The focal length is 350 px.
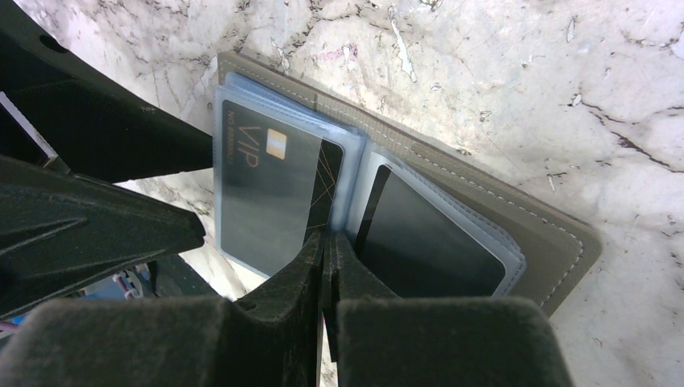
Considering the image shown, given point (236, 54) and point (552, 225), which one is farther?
point (236, 54)

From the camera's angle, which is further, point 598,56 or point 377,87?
point 377,87

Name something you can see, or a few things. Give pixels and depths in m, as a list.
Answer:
- dark card marked VIP (267, 202): 0.152 m

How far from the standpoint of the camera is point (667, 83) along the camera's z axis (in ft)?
0.24

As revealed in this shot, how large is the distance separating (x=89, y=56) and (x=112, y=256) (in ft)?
0.84

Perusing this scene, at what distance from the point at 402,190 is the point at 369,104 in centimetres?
3.3

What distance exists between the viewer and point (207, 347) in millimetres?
31

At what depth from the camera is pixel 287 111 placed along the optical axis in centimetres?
13.1

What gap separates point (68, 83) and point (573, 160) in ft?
0.59

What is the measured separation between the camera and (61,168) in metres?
0.17

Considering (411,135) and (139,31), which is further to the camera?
(139,31)

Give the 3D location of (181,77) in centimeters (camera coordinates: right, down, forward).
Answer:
(-9.5, -6.9, 20.2)

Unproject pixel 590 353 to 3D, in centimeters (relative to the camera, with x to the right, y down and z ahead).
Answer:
(7.1, 4.6, 10.0)

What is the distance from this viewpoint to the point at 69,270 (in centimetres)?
12.4

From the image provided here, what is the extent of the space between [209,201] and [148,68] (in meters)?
0.10

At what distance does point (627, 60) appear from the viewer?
76 mm

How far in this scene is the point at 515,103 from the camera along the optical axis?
0.304 feet

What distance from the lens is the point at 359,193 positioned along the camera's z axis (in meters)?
0.13
